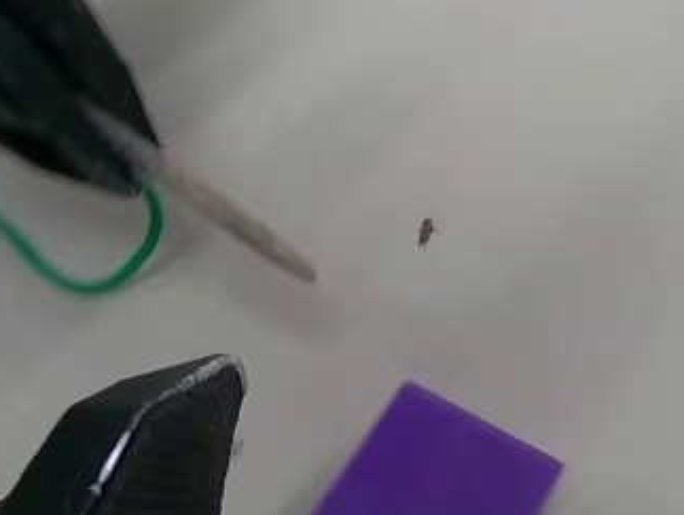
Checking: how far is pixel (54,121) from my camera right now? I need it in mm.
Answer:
Around 146 millimetres.
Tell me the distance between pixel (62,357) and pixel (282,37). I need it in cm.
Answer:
Around 9.9 centimetres.
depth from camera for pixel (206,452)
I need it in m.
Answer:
Around 0.093 metres.
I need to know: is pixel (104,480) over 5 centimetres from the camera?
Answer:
Yes.
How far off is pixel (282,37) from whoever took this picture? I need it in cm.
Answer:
Around 21.9 centimetres.
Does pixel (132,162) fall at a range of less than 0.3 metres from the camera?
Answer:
Yes.
